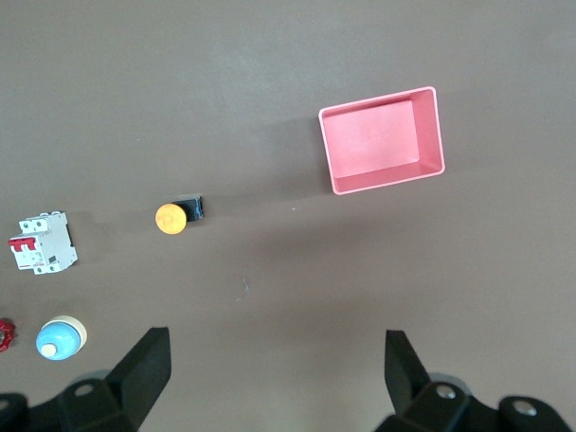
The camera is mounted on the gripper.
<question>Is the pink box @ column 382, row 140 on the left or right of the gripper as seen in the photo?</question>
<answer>right</answer>
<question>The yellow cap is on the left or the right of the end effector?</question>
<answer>left</answer>
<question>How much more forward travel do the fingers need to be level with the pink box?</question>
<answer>37.0 cm</answer>
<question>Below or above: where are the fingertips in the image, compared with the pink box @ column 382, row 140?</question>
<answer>below</answer>
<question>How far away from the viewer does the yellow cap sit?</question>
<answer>45.5 cm</answer>
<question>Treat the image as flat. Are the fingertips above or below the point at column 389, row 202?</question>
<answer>below</answer>
